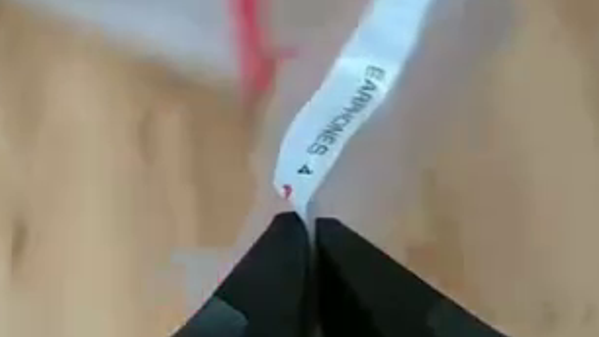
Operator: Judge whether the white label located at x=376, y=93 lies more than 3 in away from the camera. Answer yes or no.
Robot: yes
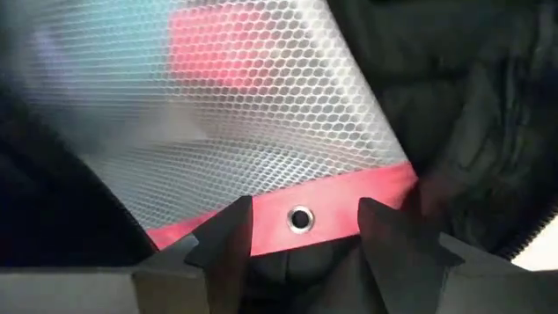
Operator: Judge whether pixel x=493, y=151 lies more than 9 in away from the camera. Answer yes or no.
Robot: no
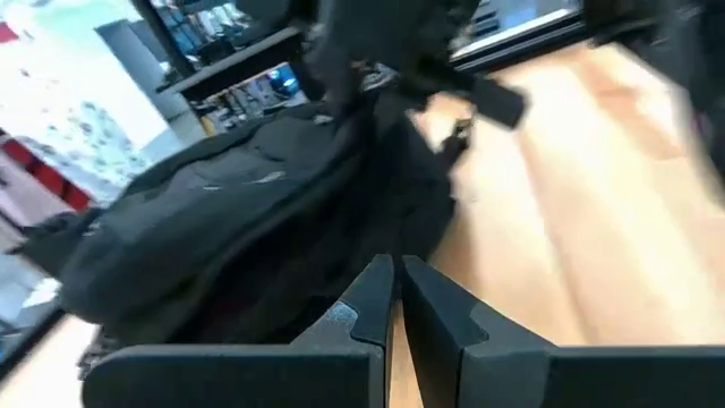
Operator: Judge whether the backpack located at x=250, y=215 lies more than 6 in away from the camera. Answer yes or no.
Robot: yes
